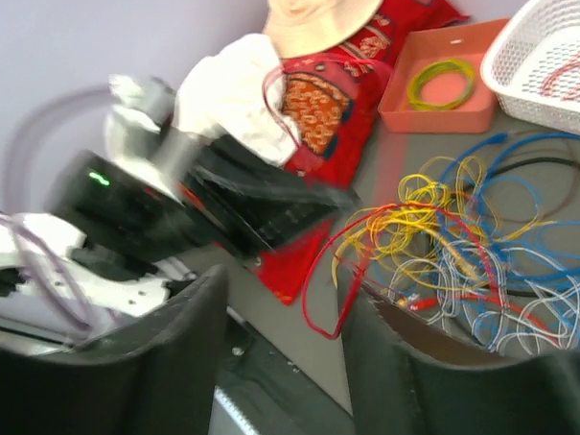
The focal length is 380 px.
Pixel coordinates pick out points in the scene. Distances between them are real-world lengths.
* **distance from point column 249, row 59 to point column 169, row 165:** 49.9 cm
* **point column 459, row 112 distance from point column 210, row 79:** 42.7 cm
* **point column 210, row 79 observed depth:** 66.5 cm
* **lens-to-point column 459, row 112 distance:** 60.8 cm
